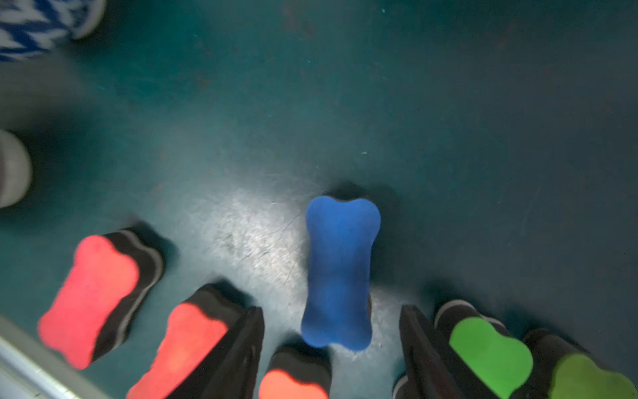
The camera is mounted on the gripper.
camera to the blue eraser at pixel [344, 225] distance pls
Answer: 110 mm, roughly.
How far do I need to slide sideways to line up with the blue eraser at pixel [344, 225]?
Answer: Looks like 5 mm right.
